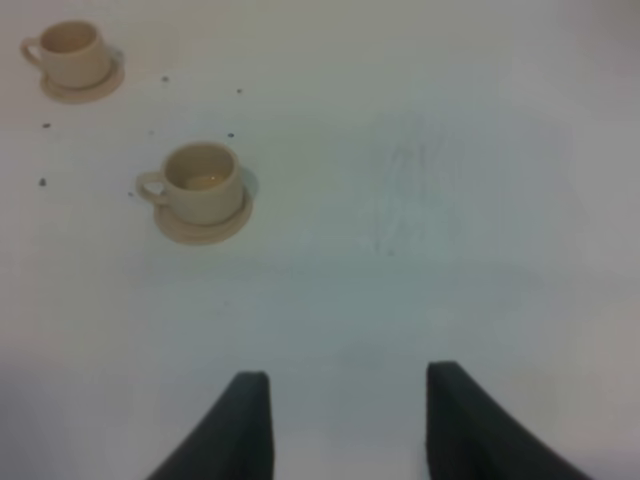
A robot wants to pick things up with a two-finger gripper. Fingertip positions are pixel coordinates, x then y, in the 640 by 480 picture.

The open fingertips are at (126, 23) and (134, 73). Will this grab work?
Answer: No

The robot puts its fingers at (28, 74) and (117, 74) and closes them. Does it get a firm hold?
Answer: Yes

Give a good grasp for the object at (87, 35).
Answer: [[32, 75], [121, 52]]

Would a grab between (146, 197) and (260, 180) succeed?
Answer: Yes

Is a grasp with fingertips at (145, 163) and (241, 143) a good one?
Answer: No

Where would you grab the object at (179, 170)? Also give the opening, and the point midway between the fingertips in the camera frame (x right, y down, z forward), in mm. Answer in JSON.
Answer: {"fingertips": [[152, 202], [253, 180]], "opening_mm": 74, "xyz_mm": [-83, -38, 439]}

